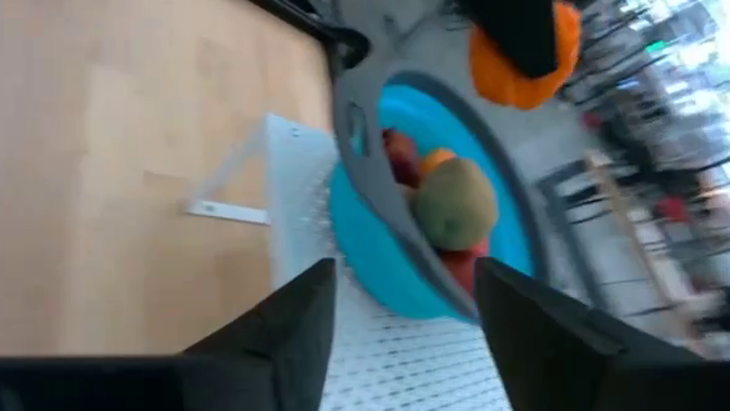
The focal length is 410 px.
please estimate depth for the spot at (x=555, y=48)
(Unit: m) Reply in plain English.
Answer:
From the lens, the spot at (x=555, y=48) is about 0.132 metres away.
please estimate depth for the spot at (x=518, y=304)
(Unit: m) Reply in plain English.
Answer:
From the lens, the spot at (x=518, y=304) is about 0.080 metres away.
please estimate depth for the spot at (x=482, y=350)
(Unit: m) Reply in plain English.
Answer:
From the lens, the spot at (x=482, y=350) is about 0.339 metres away.
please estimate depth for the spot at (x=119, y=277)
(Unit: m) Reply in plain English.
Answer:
From the lens, the spot at (x=119, y=277) is about 0.296 metres away.
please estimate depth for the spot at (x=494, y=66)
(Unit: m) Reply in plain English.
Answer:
From the lens, the spot at (x=494, y=66) is about 0.143 metres away.
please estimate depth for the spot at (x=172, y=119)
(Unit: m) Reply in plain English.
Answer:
From the lens, the spot at (x=172, y=119) is about 0.386 metres away.
